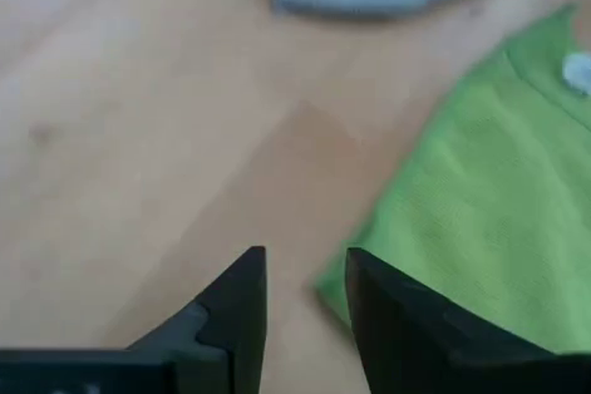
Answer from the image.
Prompt: Should a centred tool travel away from or towards the left side of the frame to grab the small white care tag @ (585, 72)?
[A] towards
[B] away from
Response: B

Prompt: In the camera's view, which way, left or right, should the small white care tag @ (585, 72) be pushed to move it toward the gripper?
[A] right
[B] left
Response: B

